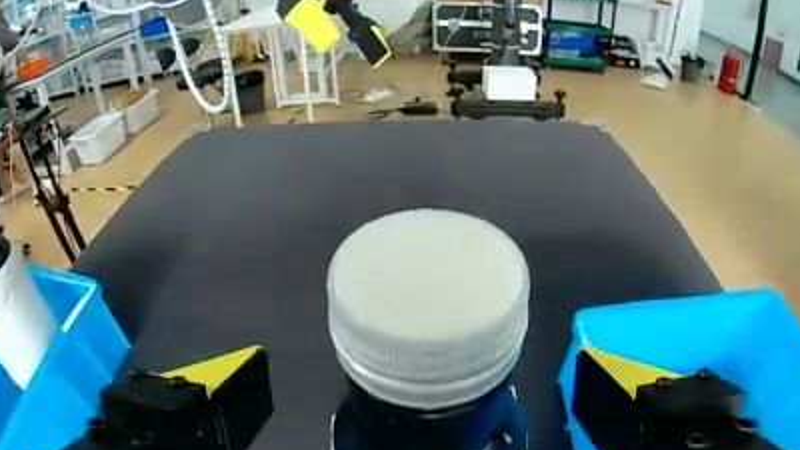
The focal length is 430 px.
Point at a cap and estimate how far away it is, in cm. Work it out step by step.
Position in the image: (427, 285)
Endpoints: (329, 310), (527, 310)
Apparent size = 527 - 329 = 198 px
True size: about 3.7 cm
Depth = focal length * true size / apparent size = 430 * 3.7 / 198 = 8.0 cm
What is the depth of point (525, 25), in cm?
318.9
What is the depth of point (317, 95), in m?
2.85
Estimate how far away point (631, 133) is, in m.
2.50
